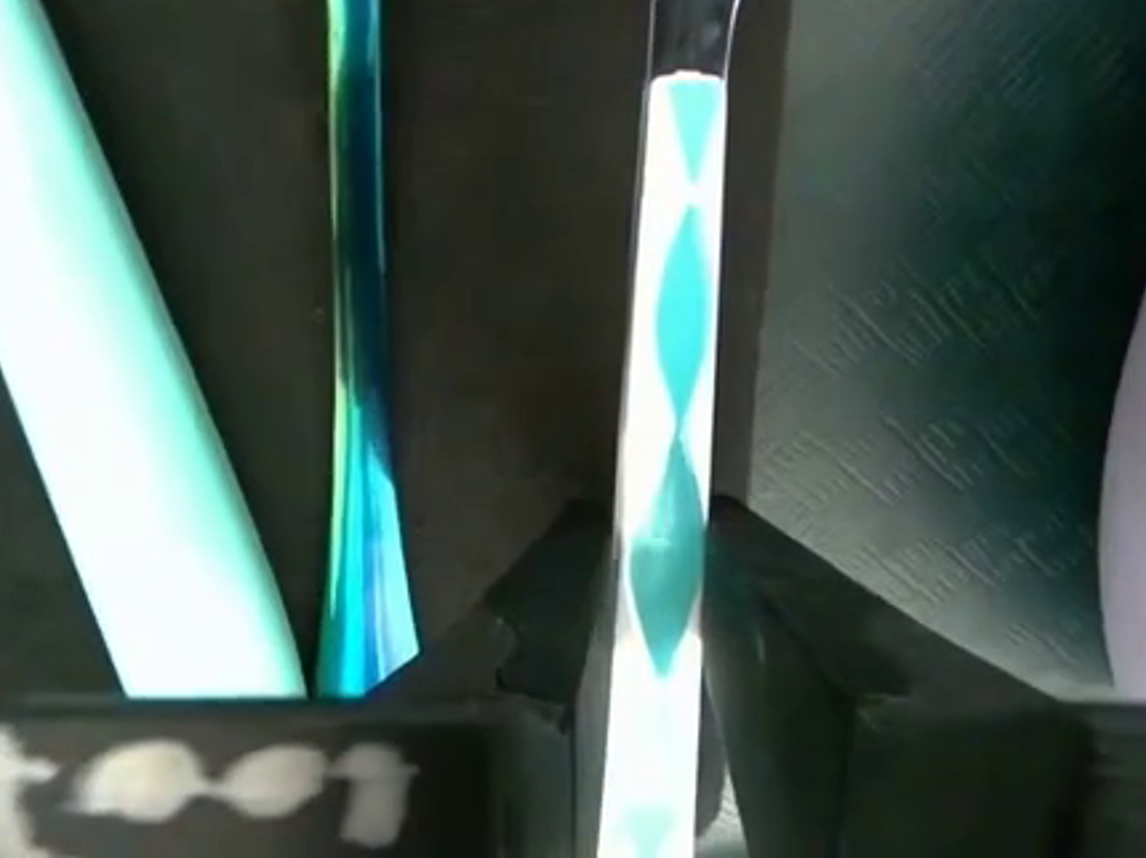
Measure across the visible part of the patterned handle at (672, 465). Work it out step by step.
Physical span ≈ 1.0 cm
Opposite edges: (620, 463), (711, 467)
Apparent span = √((711 − 620)² + (467 − 463)²) = 91 px
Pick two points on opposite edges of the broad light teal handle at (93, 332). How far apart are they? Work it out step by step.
Physical span ≈ 1.8 cm
Opposite edges: (2, 368), (164, 306)
Apparent span = √((164 − 2)² + (368 − 306)²) = 173 px
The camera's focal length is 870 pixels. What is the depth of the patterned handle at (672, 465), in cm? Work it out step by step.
Depth = focal length × physical span ÷ apparent span = 870 × 1.0 ÷ 91 = 9.6 cm
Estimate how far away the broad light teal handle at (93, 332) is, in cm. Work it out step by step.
Depth = focal length × physical span ÷ apparent span = 870 × 1.8 ÷ 173 = 9.1 cm
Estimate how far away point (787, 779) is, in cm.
7.3
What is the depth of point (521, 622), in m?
0.071
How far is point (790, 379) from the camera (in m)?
0.109
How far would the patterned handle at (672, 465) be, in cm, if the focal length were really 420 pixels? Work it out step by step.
Depth = focal length × physical span ÷ apparent span = 420 × 1.0 ÷ 91 = 4.6 cm
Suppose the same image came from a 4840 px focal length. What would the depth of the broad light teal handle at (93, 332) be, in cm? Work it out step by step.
Depth = focal length × physical span ÷ apparent span = 4840 × 1.8 ÷ 173 = 50.4 cm
